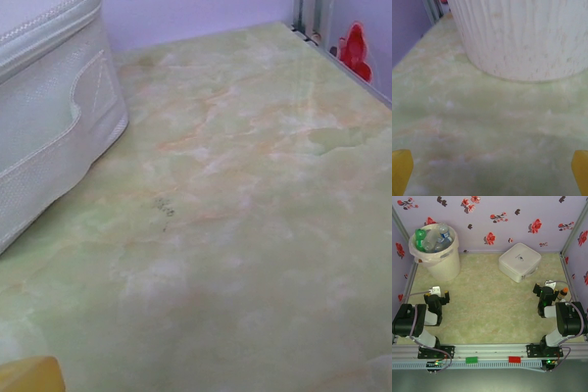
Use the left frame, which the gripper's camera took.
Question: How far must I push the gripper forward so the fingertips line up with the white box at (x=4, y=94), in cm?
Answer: 11.6 cm

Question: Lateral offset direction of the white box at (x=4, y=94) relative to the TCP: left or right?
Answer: left

